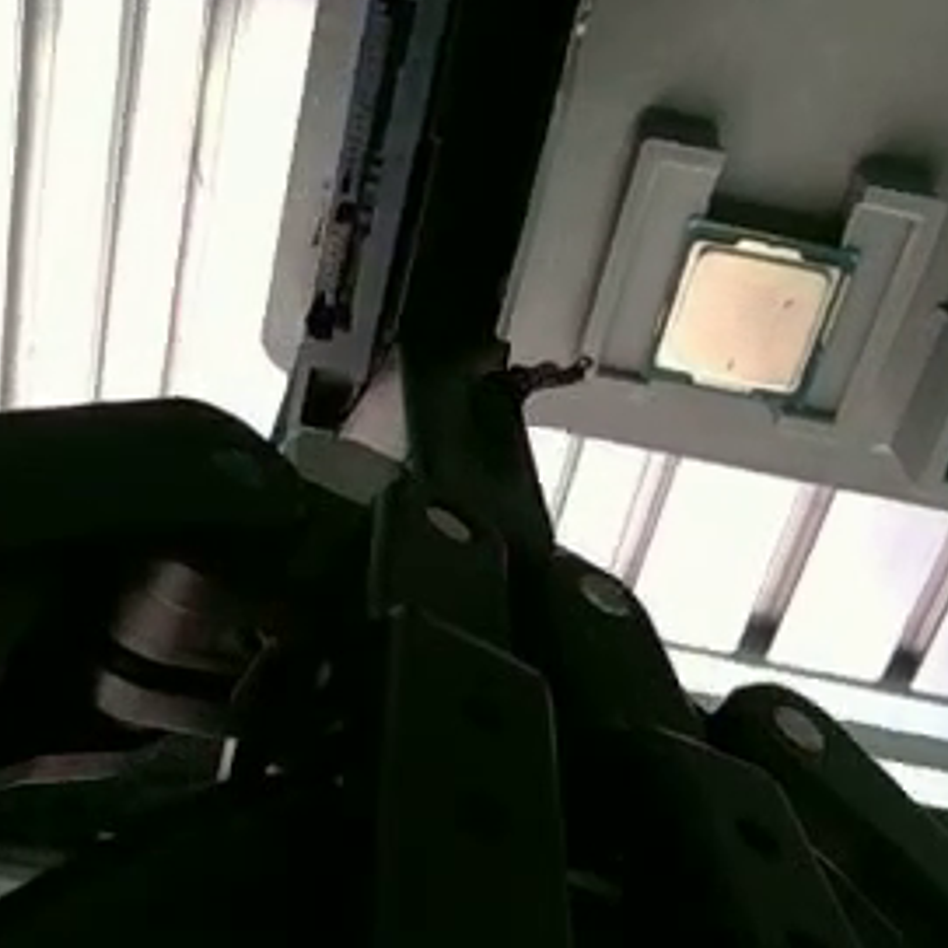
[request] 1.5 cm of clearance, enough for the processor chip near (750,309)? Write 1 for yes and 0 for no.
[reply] 0
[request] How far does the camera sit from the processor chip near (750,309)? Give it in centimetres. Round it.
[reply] 29
